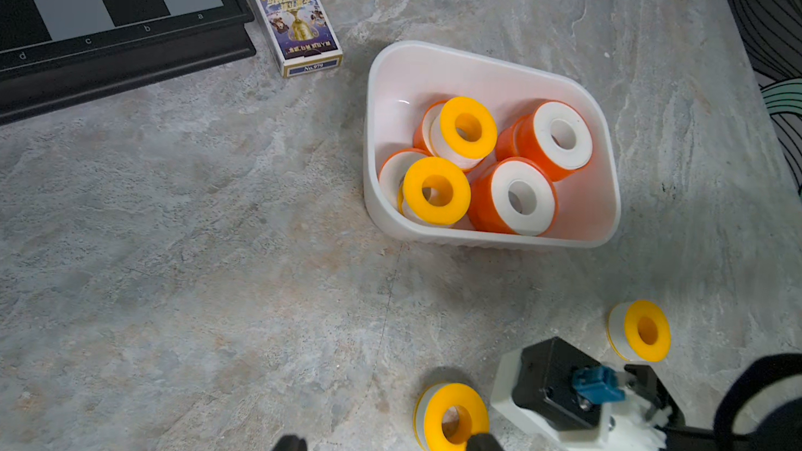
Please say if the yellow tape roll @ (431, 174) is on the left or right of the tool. right
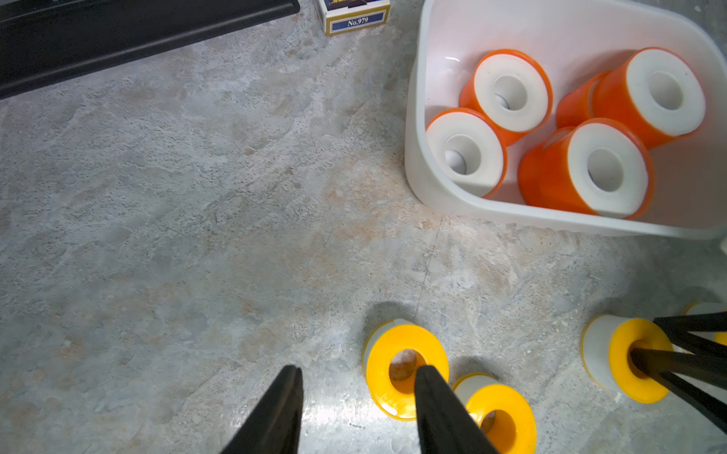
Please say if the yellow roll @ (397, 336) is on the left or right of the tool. right
